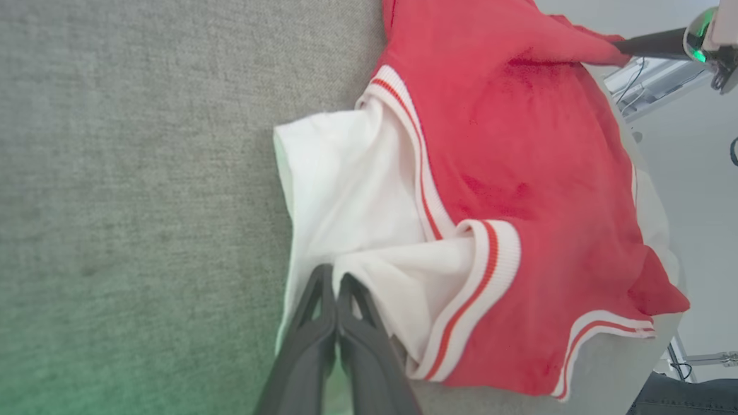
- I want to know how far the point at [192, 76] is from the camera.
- Roughly 0.097 m from the viewpoint.
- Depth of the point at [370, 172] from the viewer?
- I'd say 0.117 m.
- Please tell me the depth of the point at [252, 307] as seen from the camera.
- Roughly 0.089 m from the viewpoint.
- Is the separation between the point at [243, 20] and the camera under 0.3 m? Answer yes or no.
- Yes
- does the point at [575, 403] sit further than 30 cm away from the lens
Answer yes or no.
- No
